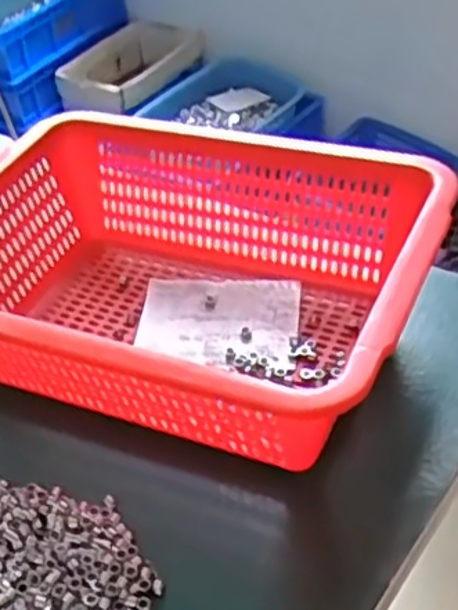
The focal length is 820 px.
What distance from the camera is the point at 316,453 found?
0.445 metres

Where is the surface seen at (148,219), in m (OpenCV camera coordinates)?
(-0.062, -0.066, 0.633)

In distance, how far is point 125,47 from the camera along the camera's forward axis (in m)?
2.127

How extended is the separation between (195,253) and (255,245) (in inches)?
1.89

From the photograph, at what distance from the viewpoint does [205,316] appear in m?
0.571

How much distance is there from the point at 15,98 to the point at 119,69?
0.368 m

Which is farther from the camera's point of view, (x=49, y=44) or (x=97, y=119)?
(x=49, y=44)

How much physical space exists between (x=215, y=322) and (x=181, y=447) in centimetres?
11.6

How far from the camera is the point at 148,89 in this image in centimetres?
196.4

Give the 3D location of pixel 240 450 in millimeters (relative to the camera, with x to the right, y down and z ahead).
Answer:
(6, 82, 458)

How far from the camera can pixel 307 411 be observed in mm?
372

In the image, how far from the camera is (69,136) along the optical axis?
0.619m

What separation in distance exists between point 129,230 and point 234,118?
1.345 m

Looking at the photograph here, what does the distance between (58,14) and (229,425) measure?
5.905ft

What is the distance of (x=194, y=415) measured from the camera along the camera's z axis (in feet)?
1.485

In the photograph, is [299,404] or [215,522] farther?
[215,522]

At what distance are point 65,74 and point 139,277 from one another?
5.005 feet

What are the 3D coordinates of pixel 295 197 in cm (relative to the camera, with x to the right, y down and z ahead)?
(4.5, -7.4, 57.3)

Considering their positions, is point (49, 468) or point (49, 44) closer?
point (49, 468)

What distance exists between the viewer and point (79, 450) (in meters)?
0.486

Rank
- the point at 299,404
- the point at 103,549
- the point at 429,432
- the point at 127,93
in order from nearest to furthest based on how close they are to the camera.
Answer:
the point at 299,404 → the point at 103,549 → the point at 429,432 → the point at 127,93

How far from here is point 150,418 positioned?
0.479 metres

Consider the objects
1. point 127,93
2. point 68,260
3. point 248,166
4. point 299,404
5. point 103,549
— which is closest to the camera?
point 299,404
